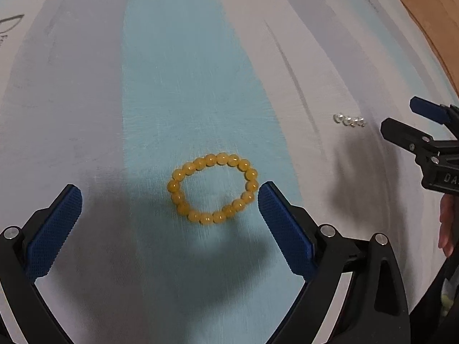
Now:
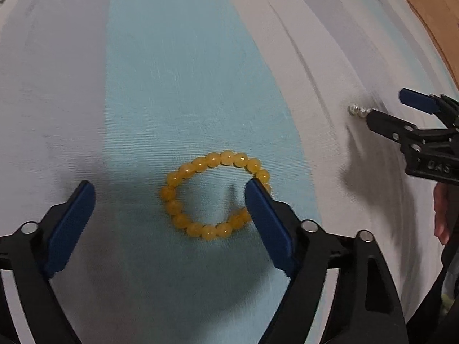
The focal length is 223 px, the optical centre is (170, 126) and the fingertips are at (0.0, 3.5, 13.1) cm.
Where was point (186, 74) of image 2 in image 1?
[188, 88]
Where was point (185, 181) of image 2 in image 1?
[187, 176]
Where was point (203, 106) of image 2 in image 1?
[203, 115]
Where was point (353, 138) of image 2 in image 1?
[338, 145]
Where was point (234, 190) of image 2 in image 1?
[228, 185]
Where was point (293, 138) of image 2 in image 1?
[279, 143]
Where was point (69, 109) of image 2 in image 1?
[91, 116]
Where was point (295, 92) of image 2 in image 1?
[283, 102]
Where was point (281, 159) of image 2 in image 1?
[268, 160]
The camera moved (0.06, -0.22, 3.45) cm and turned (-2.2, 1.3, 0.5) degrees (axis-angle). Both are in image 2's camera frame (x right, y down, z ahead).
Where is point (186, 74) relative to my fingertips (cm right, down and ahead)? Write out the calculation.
Match in image 1: (188, 88)
Lens distortion: small
Without the rotation = (188, 88) rotated by (2.2, -1.3, -0.5) degrees = (183, 79)
Shift in y = 79 - 74 = 5 px, too small to triangulate
Depth ≈ 17.4 cm
Right of the camera = (x - centre x) · depth / focal length = (186 - 170) · 17.4 / 223 = 1.2 cm
Down from the camera = (y - centre y) · depth / focal length = (74 - 126) · 17.4 / 223 = -4.1 cm
From the fingertips = (right, down, depth) - fingertips = (1.2, -4.1, 17.4) - (0.0, 3.5, 13.1) = (1.2, -7.6, 4.3) cm
Would the fingertips close on that exact spot? no
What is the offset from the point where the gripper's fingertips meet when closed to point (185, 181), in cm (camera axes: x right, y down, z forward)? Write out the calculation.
Match in image 1: (187, 176)
Lens distortion: small
Without the rotation = (187, 176) rotated by (2.2, -1.3, -0.5) degrees = (182, 167)
Shift in y = 167 - 181 = -14 px
Pixels from centre = 167 - 126 = 41 px
Depth = (focal length · move down - pixels from centre · move ahead) / shift = (223 · (-0.22) - 41 · 3.45) / (-14) = (-49.06 - 141.45) / (-14) = -190.51 / (-14) = 13.6 cm
Right of the camera = (x - centre x) · depth / focal length = (185 - 170) · 13.6 / 223 = 0.9 cm
Down from the camera = (y - centre y) · depth / focal length = (181 - 126) · 13.6 / 223 = 3.4 cm
From the fingertips = (right, down, depth) - fingertips = (0.9, 3.4, 13.6) - (0.0, 3.5, 13.1) = (0.9, -0.1, 0.5) cm
Would the fingertips close on that exact spot? maybe
